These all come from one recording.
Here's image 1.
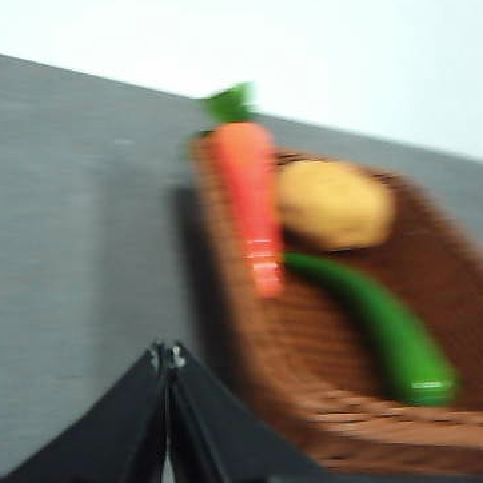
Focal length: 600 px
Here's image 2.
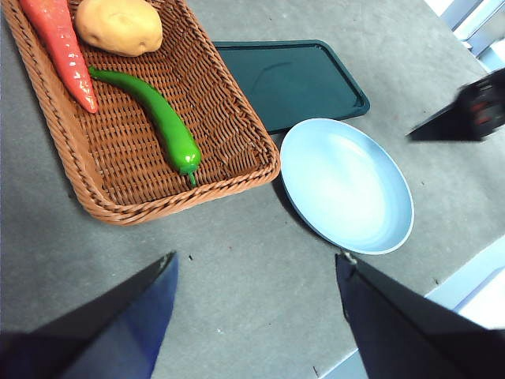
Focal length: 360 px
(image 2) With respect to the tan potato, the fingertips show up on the right side of the frame.
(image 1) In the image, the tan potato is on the right.
